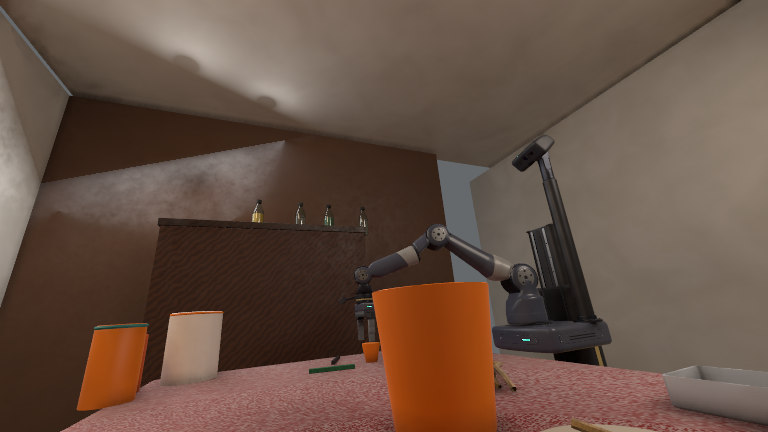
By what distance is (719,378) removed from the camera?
1.550 ft

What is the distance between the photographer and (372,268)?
1.127 m

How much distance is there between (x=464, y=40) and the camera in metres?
1.748

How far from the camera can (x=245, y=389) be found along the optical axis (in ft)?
2.602

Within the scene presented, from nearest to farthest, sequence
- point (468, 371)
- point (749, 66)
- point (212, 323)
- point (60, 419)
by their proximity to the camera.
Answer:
point (468, 371) < point (212, 323) < point (60, 419) < point (749, 66)

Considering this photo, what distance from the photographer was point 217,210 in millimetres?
2016

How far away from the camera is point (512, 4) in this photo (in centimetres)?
155.9

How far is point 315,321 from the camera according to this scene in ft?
5.607

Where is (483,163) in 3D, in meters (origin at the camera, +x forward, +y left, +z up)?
(3.265, -1.105, 0.583)

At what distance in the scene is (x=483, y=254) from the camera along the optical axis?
1.162 metres

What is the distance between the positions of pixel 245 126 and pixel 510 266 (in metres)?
2.136

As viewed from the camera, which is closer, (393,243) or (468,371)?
(468,371)

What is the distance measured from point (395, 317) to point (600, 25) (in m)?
2.193

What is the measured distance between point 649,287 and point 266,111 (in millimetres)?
2911

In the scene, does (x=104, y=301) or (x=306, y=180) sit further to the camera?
(x=306, y=180)

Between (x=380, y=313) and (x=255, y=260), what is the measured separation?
4.727 feet

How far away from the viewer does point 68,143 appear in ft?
5.959

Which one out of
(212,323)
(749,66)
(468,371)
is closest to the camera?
(468,371)

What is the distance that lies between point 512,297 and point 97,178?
243.0 cm

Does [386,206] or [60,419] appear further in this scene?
[386,206]

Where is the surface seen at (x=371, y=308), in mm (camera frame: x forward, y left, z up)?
(1065, 45, -335)

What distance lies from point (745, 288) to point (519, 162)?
1.465 metres

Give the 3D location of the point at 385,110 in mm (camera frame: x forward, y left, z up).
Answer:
(2297, -12, 824)
